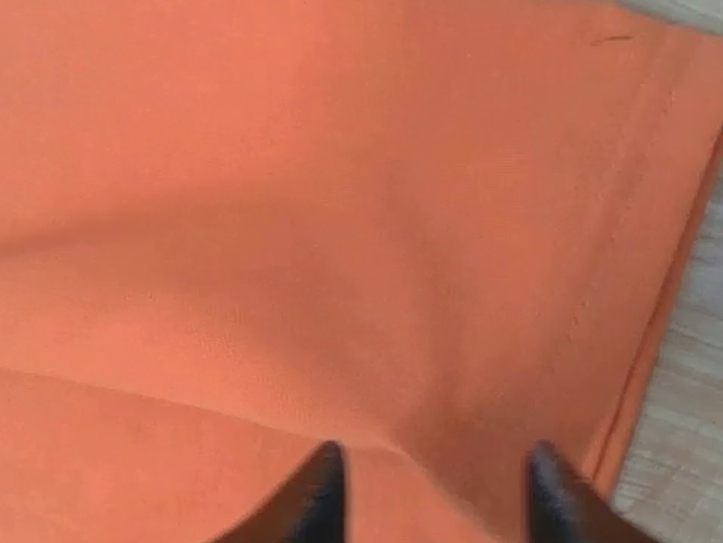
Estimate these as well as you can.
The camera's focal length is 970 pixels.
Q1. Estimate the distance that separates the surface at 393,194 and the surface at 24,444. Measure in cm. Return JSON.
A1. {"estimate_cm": 12}

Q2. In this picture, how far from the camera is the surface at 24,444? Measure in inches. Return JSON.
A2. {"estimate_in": 11}

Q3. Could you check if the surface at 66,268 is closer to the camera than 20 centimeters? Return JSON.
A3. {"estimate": false}

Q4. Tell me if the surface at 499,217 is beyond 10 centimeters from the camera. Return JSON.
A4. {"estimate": true}

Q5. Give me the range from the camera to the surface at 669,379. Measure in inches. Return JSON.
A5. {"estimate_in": 9}

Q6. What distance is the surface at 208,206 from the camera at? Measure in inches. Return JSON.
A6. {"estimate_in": 10}

